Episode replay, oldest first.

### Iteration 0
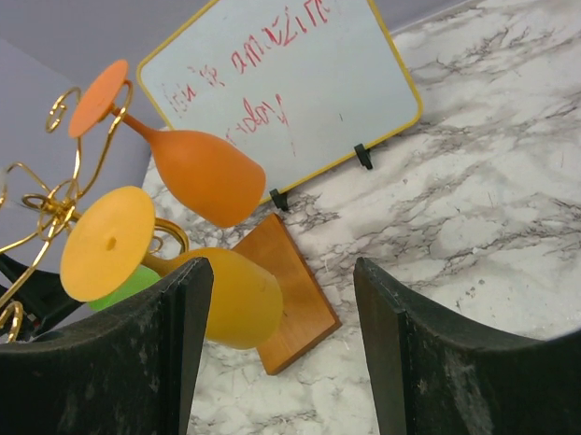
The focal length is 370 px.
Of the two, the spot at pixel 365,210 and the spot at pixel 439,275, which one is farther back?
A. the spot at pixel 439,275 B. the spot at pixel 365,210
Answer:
B. the spot at pixel 365,210
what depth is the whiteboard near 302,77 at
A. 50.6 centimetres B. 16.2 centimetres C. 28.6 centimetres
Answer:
A. 50.6 centimetres
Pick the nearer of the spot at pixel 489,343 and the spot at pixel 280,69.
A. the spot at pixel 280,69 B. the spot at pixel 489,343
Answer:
B. the spot at pixel 489,343

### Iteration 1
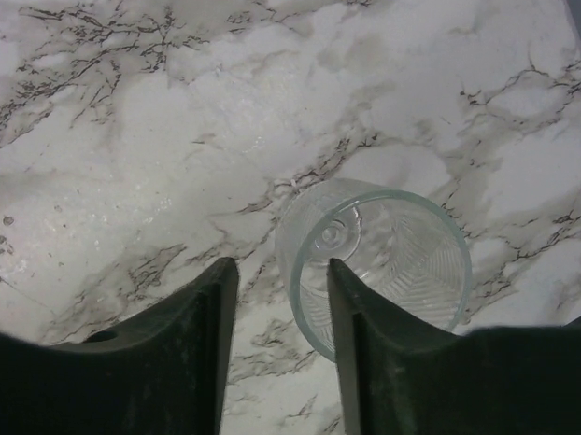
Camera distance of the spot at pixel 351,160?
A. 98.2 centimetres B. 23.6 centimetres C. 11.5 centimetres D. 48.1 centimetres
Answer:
B. 23.6 centimetres
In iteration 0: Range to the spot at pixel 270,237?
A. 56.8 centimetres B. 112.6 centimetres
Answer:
A. 56.8 centimetres
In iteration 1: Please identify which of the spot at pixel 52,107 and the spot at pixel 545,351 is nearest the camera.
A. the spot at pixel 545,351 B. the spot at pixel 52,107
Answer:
A. the spot at pixel 545,351
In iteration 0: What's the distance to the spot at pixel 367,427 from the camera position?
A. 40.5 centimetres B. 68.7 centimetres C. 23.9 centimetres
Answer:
A. 40.5 centimetres
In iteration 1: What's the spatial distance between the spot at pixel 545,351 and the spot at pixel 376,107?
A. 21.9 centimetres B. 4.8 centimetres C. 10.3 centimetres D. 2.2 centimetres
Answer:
A. 21.9 centimetres
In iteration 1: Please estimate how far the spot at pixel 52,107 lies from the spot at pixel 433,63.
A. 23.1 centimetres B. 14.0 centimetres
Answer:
A. 23.1 centimetres
